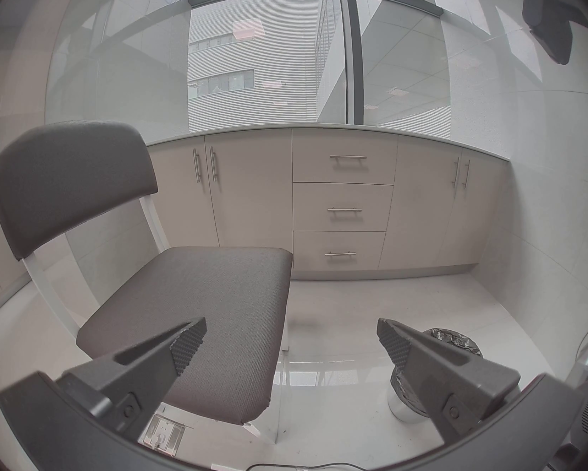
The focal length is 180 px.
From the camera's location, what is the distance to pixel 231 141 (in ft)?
2.176

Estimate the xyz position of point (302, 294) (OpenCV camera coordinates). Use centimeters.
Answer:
(4.7, 30.3, 92.6)

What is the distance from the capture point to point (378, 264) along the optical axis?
90.0cm

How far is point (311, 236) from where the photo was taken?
842 millimetres

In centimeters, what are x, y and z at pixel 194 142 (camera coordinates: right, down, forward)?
(-41.7, -38.8, 65.7)

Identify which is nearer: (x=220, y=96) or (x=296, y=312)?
(x=296, y=312)

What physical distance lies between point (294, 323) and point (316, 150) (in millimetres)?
725

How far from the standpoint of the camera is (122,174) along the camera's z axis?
295mm

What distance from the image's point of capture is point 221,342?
22.6cm

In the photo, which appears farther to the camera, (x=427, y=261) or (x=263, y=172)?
(x=427, y=261)

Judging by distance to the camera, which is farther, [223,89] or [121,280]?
[223,89]

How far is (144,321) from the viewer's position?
23.9 cm

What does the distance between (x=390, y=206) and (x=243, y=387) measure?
83.1 cm

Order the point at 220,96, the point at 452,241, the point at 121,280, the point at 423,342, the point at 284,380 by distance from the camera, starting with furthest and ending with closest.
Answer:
the point at 220,96
the point at 452,241
the point at 121,280
the point at 284,380
the point at 423,342

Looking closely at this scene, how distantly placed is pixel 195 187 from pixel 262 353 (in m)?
0.758

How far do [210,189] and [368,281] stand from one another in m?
0.958

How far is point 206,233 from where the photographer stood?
2.771 ft

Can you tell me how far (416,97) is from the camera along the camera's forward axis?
3.068 feet

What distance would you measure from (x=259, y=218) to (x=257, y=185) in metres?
0.150

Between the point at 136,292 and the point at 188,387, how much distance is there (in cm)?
24.5

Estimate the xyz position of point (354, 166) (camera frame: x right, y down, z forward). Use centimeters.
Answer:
(24.8, -27.9, 70.0)

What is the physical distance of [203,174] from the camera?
28.34 inches

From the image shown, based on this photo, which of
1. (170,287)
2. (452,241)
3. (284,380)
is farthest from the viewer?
(452,241)
